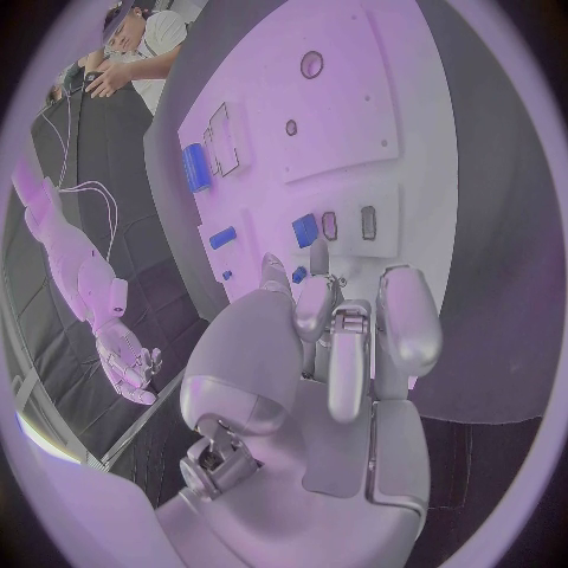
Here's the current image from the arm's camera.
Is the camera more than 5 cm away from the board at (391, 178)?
Yep

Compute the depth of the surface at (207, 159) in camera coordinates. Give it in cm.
21.1 cm

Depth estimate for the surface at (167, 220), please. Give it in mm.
456 mm

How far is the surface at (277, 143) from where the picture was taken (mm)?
144 mm

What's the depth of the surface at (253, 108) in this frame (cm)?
13.9 cm

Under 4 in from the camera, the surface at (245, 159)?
Nope

